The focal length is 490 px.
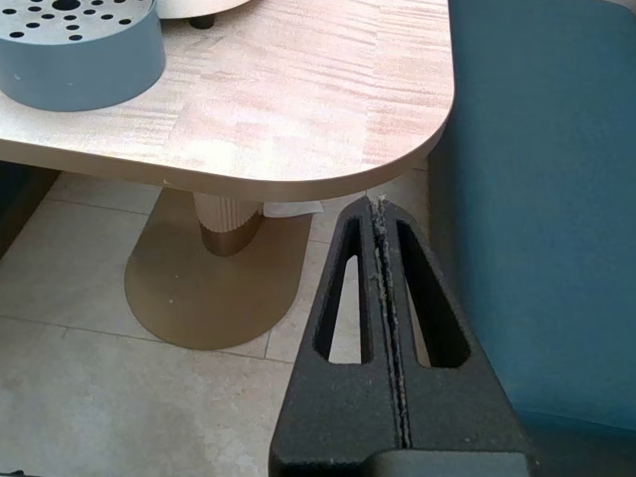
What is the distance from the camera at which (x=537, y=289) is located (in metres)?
0.655

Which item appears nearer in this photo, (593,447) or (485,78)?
(593,447)

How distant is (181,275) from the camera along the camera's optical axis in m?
1.128

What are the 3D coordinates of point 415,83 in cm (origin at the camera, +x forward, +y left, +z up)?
(40.3, -8.0, 12.8)

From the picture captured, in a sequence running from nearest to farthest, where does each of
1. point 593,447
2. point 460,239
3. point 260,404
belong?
point 593,447
point 460,239
point 260,404

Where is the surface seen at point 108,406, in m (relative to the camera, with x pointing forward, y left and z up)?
(0.927, 0.395, -0.316)

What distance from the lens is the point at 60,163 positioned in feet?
1.056

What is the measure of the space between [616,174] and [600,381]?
1.297 ft

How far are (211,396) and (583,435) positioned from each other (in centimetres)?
65.0

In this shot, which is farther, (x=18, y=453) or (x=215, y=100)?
(x=18, y=453)

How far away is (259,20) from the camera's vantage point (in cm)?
44.4

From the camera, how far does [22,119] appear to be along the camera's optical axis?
33.2cm

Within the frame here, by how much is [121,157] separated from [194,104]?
2.83 inches

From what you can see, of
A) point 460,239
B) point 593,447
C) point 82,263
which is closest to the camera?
point 593,447

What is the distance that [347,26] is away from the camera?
45.3cm

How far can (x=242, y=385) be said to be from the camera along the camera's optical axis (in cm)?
97.6

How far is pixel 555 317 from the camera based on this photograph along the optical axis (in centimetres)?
63.0

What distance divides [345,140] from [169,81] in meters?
0.144

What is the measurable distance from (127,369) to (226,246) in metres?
0.348

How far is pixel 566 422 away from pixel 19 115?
0.633 meters

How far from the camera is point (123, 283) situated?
109.0 centimetres

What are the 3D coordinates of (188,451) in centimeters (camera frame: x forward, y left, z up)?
(89.1, 23.5, -38.6)

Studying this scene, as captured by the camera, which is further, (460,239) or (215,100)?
(460,239)
